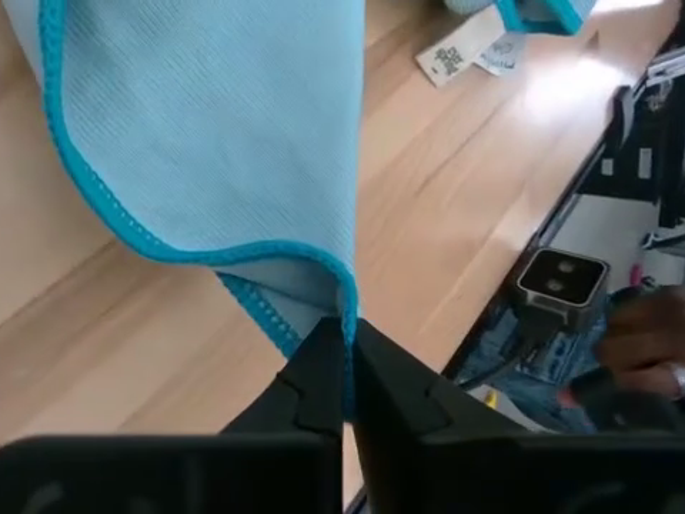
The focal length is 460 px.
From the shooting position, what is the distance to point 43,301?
0.106m

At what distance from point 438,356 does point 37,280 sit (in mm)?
217

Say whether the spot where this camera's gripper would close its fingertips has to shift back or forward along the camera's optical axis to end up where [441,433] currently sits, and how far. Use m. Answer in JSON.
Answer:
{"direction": "back", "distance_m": 0.051}

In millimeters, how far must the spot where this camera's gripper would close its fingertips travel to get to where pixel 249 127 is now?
57

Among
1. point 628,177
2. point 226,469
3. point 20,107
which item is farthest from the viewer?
point 628,177

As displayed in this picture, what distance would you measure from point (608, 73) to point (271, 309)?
1.320 feet

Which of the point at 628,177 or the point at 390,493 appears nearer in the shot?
the point at 390,493

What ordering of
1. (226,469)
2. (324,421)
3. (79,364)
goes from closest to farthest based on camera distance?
(226,469) → (324,421) → (79,364)

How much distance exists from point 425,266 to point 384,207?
2.01 inches

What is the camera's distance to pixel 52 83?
9.5 cm

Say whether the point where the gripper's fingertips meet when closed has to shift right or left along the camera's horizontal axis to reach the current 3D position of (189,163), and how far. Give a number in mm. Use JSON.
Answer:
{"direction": "left", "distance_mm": 38}

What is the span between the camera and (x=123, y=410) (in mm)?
128

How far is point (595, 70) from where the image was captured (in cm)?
36.9

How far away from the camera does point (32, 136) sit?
98 mm

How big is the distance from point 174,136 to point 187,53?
0.020 m

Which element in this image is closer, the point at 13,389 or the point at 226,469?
the point at 226,469

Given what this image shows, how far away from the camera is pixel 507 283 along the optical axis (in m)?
0.316

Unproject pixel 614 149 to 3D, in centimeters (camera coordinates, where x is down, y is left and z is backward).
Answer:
(-9.9, -24.9, -44.7)

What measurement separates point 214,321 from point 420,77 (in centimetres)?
13.6

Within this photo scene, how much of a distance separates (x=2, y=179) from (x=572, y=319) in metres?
0.294

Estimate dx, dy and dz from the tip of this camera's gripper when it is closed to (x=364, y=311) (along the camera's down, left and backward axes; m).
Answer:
(0.004, -0.009, -0.098)

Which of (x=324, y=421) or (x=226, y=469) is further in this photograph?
(x=324, y=421)

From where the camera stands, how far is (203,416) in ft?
0.495

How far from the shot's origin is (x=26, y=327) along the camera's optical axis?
0.343ft

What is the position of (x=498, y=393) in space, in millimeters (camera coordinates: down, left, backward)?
(84, -95, -291)

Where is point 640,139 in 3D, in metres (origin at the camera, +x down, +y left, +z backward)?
(-0.152, -0.382, -0.629)

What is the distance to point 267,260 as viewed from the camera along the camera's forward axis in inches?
4.07
